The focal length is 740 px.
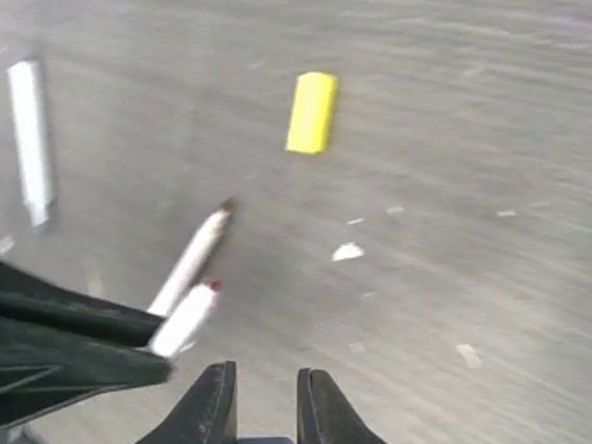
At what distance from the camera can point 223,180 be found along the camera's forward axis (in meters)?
0.339

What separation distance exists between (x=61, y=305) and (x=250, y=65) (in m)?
0.143

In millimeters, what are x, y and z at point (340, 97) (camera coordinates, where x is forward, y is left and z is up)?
(297, -17, 49)

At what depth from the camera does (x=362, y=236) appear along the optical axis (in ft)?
0.940

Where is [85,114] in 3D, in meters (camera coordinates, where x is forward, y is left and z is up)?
(0.415, 0.118, 0.059)

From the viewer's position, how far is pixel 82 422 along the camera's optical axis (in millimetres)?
408

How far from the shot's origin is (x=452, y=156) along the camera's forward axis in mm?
263

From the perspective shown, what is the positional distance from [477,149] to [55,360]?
0.524ft

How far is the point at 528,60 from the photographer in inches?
9.71

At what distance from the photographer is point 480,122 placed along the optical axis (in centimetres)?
25.7

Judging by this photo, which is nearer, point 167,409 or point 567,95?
point 567,95

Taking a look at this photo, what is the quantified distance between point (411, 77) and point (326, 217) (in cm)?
6.4

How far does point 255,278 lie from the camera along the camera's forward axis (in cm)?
32.3

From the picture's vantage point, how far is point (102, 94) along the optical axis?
0.405 m

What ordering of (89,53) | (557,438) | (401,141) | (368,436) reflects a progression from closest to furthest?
(368,436) < (557,438) < (401,141) < (89,53)

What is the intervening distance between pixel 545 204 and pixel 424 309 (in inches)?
2.24

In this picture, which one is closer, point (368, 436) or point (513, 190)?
point (368, 436)

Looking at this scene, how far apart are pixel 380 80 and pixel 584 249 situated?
0.101m

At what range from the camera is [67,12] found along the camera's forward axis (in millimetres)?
432

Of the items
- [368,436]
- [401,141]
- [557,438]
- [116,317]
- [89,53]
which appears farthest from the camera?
[89,53]

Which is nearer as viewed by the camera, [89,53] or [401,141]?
[401,141]

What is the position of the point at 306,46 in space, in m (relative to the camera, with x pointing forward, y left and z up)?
(0.310, -0.004, 0.071)
